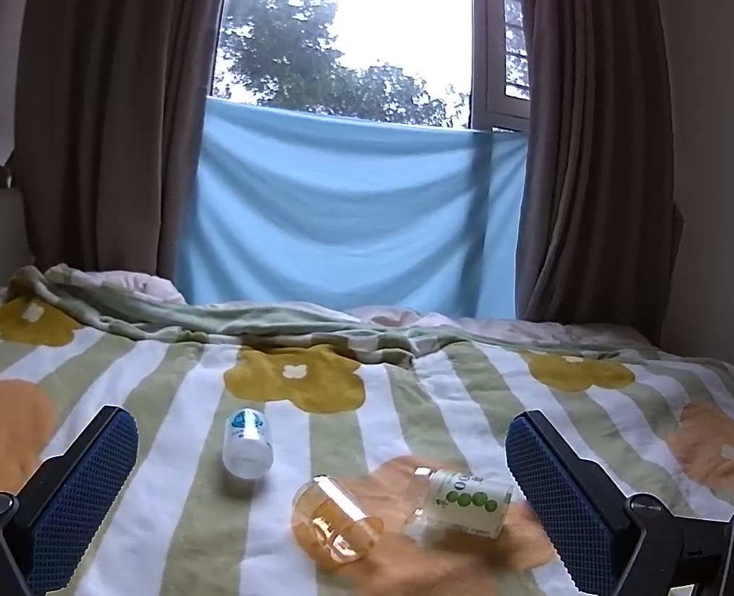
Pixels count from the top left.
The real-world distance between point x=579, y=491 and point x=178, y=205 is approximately 48.0 inches.
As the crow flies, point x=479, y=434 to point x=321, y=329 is 15.3 inches.
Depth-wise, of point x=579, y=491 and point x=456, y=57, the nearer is point x=579, y=491.
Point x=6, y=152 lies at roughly 36.2 inches from the camera.
